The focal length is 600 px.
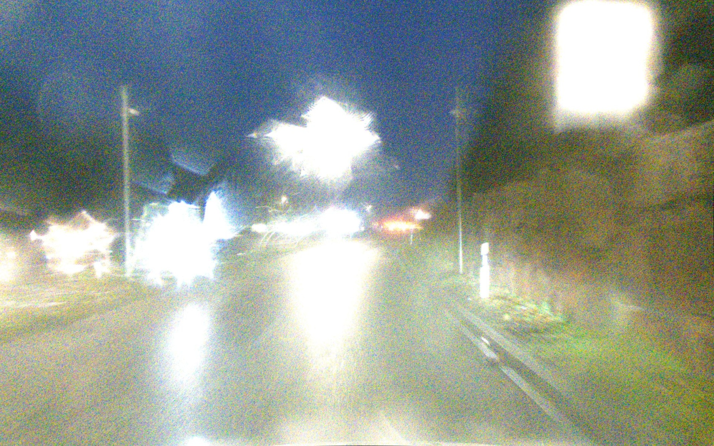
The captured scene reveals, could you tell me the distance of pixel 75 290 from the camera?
12796 millimetres

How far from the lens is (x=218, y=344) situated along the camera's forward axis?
7.79 metres

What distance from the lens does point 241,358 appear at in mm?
7157

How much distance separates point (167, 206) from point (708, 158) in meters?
55.4

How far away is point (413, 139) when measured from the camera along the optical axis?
5279 cm

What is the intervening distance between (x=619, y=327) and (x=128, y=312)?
26.0 ft

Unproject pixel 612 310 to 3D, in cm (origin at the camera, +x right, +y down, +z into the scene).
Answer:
(294, 102, 707)

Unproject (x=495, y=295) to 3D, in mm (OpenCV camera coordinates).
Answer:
(2535, 1385, 11490)

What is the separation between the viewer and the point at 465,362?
280 inches

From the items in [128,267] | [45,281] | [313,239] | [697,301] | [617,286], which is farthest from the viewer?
[313,239]

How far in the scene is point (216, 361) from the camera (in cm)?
690

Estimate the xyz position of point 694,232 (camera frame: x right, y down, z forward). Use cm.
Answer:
(304, 11, 551)

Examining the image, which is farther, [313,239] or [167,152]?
[167,152]

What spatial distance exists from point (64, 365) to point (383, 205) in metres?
47.0

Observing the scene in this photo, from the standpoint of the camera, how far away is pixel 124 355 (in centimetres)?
686

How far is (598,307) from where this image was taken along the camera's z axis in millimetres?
7360

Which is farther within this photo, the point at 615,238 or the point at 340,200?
the point at 340,200

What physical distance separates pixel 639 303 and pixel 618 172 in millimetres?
1409

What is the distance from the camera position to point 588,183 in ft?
24.4

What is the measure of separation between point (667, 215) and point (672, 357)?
53.3 inches

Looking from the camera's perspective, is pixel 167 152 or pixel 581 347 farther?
pixel 167 152

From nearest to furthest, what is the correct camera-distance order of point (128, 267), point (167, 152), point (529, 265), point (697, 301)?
point (697, 301)
point (529, 265)
point (128, 267)
point (167, 152)

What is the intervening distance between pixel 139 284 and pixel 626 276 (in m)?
10.9
